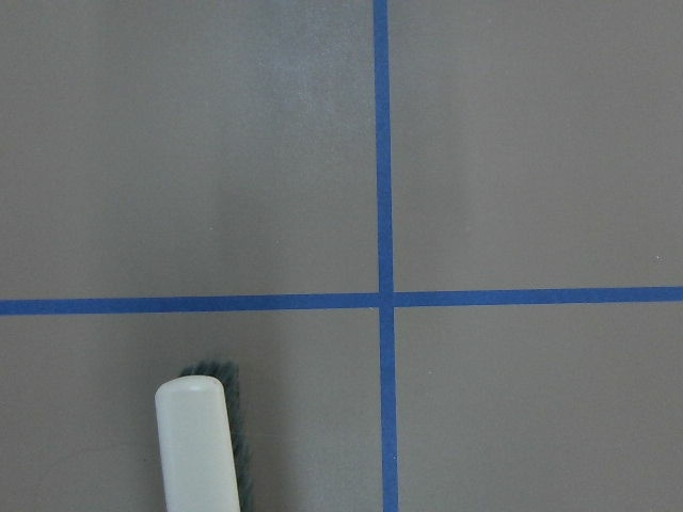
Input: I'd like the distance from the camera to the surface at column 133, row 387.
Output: 0.319 meters.
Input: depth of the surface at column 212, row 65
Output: 0.328 meters.
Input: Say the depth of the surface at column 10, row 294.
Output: 0.318 meters.
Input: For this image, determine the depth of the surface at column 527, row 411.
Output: 0.325 meters.
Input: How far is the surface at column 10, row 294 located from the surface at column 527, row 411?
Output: 0.346 meters.
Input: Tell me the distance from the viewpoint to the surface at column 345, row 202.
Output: 0.328 meters.
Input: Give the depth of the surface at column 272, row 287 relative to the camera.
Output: 0.324 meters.
